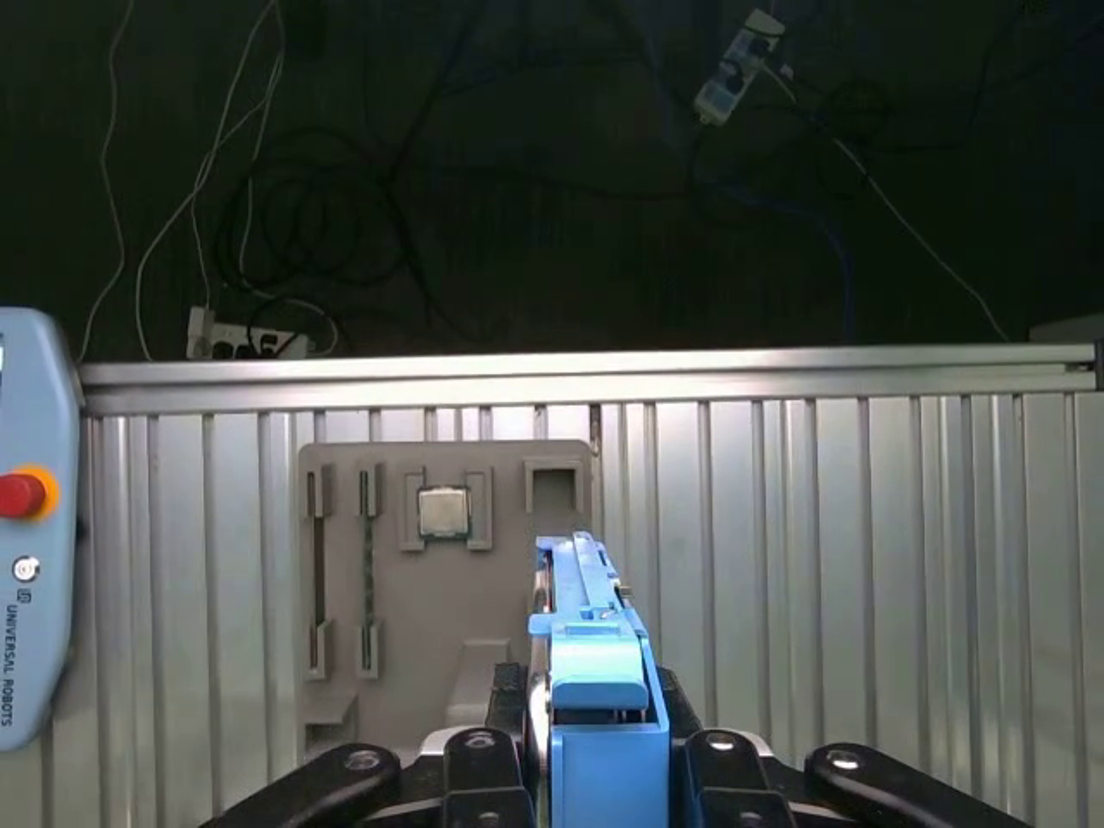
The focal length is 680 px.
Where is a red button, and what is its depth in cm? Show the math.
Location: (21, 490)
Edges: (23, 475), (23, 518)
Size in the image = 518 - 475 = 43 px
Physical size: about 2.8 cm
Distance from the camera = focal length * physical size / size in the image = 680 * 2.8 / 43 = 44.3 cm
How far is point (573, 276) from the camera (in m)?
1.322
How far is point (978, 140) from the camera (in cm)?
134.7
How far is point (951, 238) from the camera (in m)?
1.348
